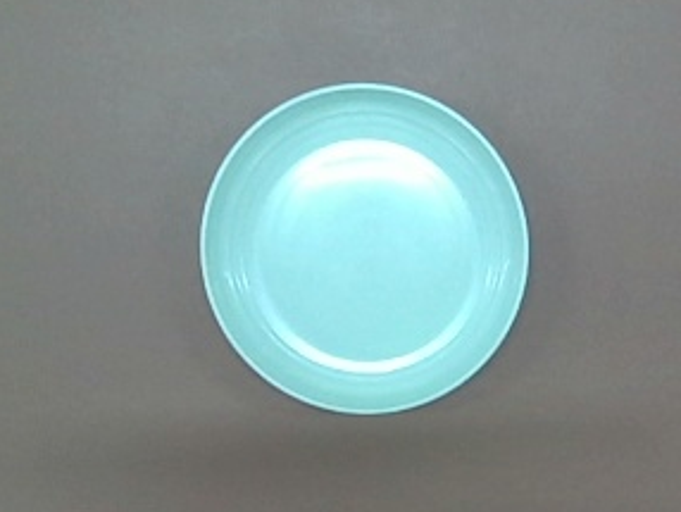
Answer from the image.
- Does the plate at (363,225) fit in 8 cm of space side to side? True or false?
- false
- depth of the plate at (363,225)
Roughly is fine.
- The plate at (363,225) sits about 23 in away.
